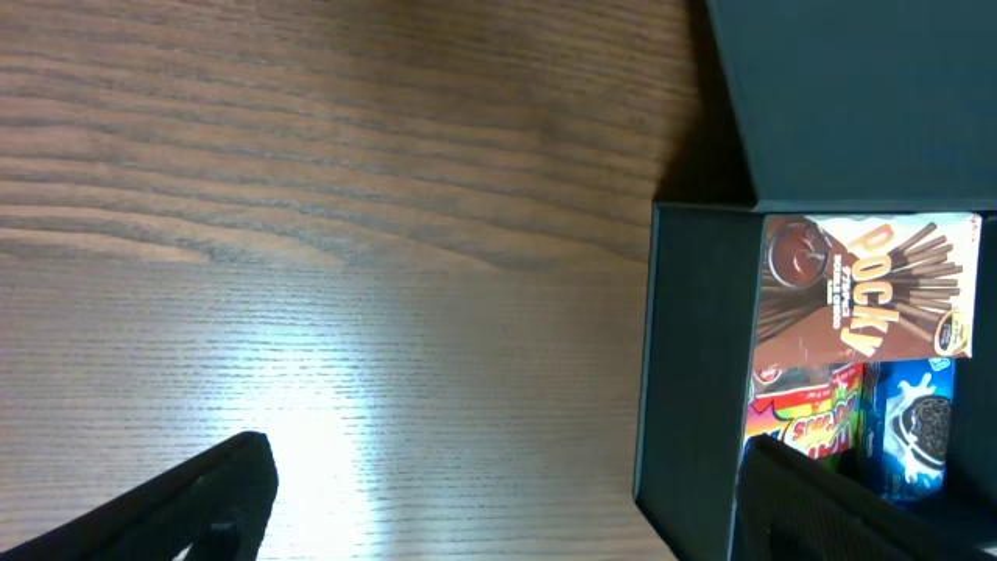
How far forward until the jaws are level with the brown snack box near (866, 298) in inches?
5.6 in
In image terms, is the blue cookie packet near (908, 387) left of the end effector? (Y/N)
N
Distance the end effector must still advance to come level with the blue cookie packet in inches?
6.2 in
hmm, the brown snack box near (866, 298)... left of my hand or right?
Right
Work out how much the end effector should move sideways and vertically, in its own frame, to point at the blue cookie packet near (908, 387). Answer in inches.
9.0 in right, then 4.1 in down
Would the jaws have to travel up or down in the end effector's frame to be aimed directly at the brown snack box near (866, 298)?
Down
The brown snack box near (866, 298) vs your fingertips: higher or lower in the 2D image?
Higher
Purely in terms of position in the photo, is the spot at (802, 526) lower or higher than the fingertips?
Lower
